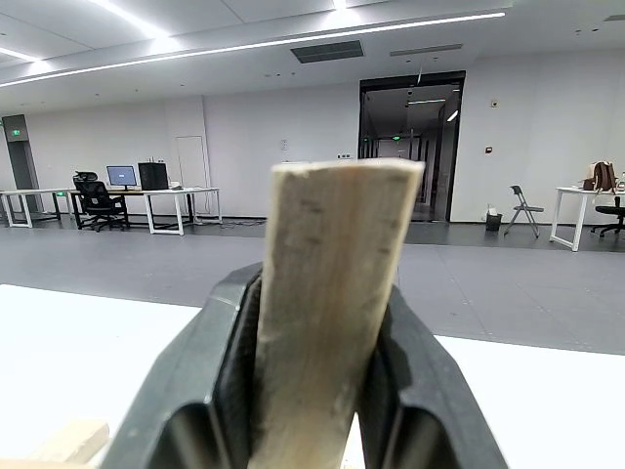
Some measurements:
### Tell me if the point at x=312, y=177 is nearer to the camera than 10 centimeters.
Yes

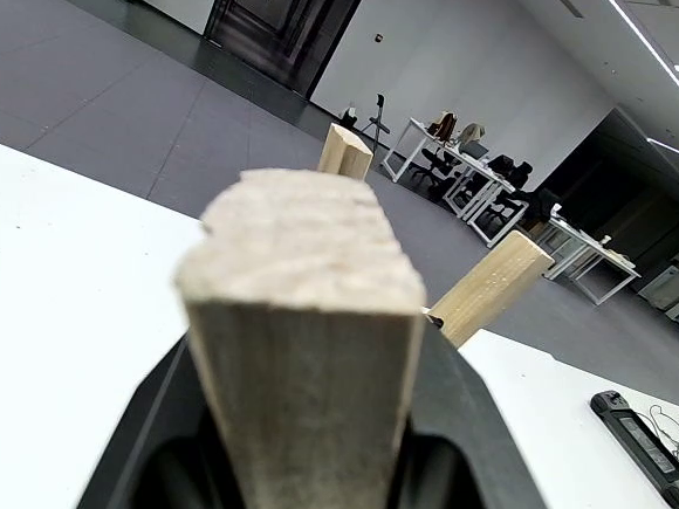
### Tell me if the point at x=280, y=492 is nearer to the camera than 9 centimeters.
Yes

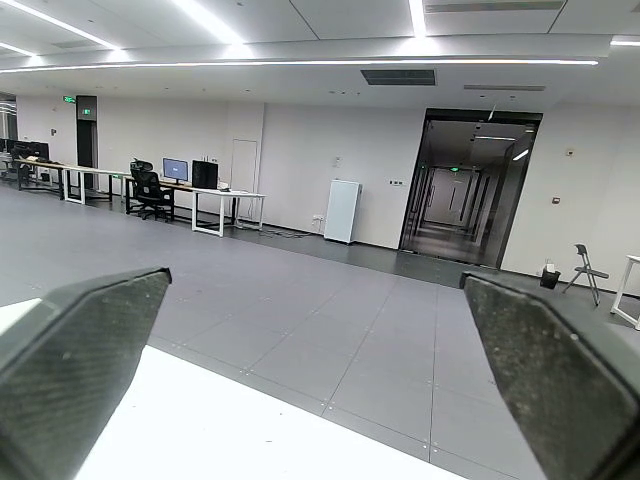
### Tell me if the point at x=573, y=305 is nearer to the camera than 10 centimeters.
Yes

